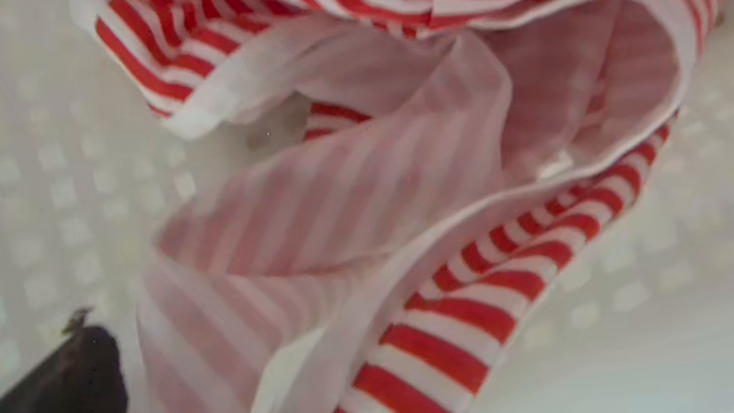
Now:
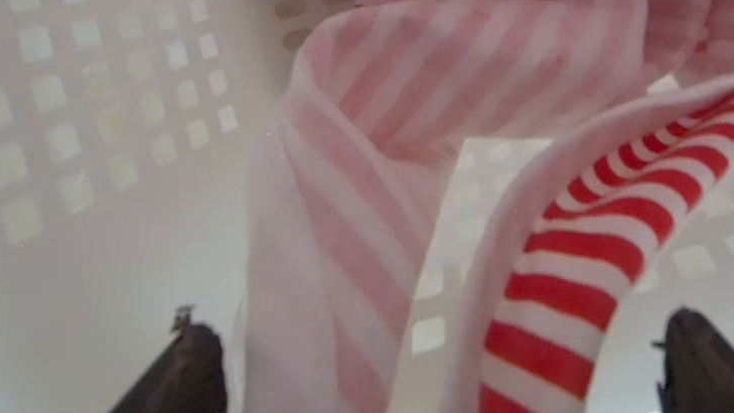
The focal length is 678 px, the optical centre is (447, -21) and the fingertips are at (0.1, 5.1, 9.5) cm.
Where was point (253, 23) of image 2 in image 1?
[227, 158]
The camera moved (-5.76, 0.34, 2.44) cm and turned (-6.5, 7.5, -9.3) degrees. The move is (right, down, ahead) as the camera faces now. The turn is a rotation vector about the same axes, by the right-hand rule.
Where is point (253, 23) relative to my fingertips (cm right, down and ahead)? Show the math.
Match in image 1: (227, 158)
Lens distortion: small
With the camera's turn undone = (227, 158) rotated by (6.5, -7.5, 9.3) degrees = (109, 39)
Parallax in x = 109 − 253 = -144 px
Pixels from centre = 109 − 447 = -338 px
Depth = (focal length × move right − pixels from centre × move ahead) / parallax = (678 × (-5.76) − (-338) × 2.44) / (-144) = (-3905.28 − (-824.72)) / (-144) = -3080.56 / (-144) = 21.4 cm
Right of the camera = (x − centre x) × depth / focal length = (253 − 447) × 21.4 / 678 = -6.1 cm
Down from the camera = (y − centre y) × depth / focal length = (23 − (-21)) × 21.4 / 678 = 1.4 cm
Offset = (right, down, depth) − fingertips = (-6.1, 1.4, 21.4) − (0.1, 5.1, 9.5) = (-6.2, -3.7, 11.9) cm
Would closing now pinch that exact spot? no
